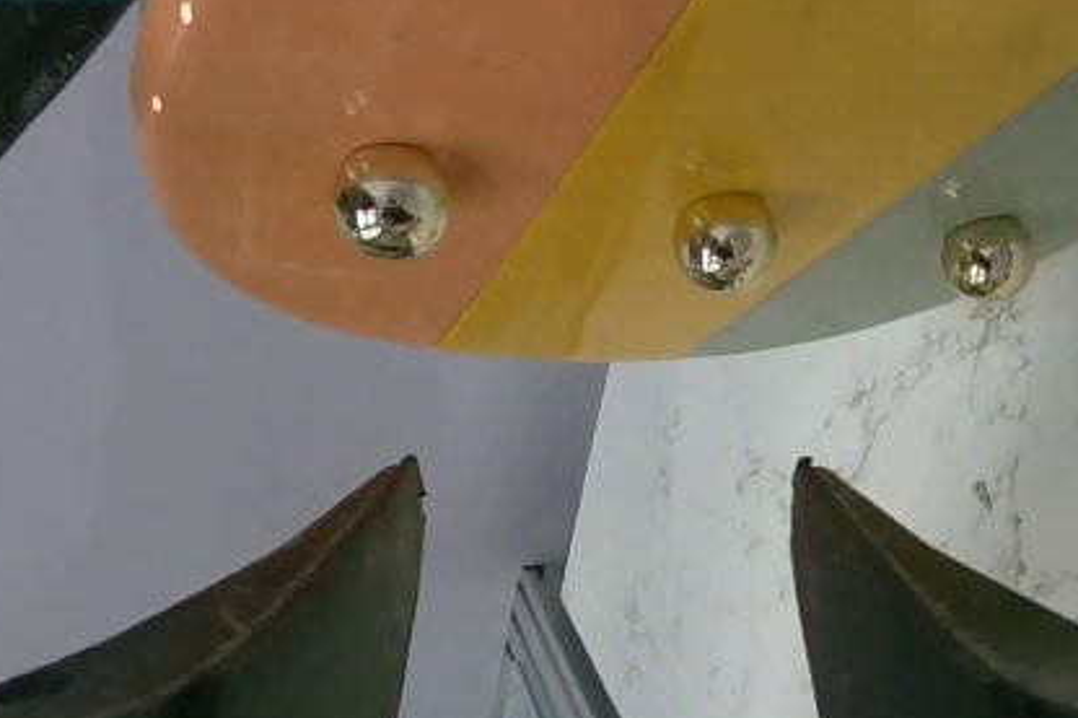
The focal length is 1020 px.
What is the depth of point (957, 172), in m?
0.22
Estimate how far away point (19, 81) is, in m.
0.20
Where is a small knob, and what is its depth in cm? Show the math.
Position in the image: (392, 200)
Endpoints: (335, 202), (447, 202)
Span in pixels = 447 - 335 = 112 px
Real span ~ 2.0 cm
Depth = focal length * real span / span in pixels = 1020 * 2.0 / 112 = 18.2 cm
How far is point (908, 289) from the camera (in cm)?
29.4
